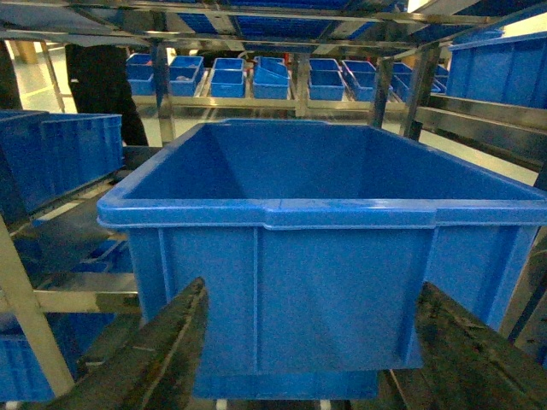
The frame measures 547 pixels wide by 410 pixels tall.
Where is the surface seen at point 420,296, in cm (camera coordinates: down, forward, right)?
(2.3, 9.5, 4.0)

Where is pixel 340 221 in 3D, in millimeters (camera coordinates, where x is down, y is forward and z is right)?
(5, 229, 42)

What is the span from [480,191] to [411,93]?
0.710m

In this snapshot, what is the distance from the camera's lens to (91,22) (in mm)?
641

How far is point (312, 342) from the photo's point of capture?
294 mm

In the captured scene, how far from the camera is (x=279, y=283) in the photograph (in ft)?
0.867

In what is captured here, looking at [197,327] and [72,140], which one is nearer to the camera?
[197,327]

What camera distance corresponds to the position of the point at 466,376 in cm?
7.5

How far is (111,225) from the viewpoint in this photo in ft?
0.744

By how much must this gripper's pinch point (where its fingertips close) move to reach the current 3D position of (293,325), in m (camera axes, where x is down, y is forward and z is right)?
(0.070, 0.183, 0.005)

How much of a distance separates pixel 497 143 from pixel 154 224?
71.1cm

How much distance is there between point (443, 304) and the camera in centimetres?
8.5

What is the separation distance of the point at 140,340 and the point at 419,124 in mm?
1048

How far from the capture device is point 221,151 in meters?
0.677

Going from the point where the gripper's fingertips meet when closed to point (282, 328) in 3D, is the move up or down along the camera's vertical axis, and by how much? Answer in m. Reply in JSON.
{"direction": "down", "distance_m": 0.073}

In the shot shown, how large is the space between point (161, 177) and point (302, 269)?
0.176 meters

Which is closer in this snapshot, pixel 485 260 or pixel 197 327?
pixel 197 327

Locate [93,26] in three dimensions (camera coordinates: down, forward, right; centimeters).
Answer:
(-37.5, 67.9, -36.6)

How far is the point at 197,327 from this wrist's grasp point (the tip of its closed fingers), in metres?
0.033

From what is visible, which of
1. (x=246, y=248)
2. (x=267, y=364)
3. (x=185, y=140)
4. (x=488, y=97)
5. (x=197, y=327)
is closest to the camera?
(x=197, y=327)

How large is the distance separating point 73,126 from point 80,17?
0.260m

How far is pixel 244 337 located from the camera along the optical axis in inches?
11.19

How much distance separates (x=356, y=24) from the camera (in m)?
0.598

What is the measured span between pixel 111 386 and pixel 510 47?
1.041m

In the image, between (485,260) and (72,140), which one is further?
(72,140)

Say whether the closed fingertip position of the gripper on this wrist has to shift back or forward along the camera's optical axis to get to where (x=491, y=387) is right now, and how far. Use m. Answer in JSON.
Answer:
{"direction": "back", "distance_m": 0.033}

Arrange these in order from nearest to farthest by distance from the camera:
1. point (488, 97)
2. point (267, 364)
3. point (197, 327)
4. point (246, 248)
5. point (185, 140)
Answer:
point (197, 327)
point (246, 248)
point (267, 364)
point (185, 140)
point (488, 97)
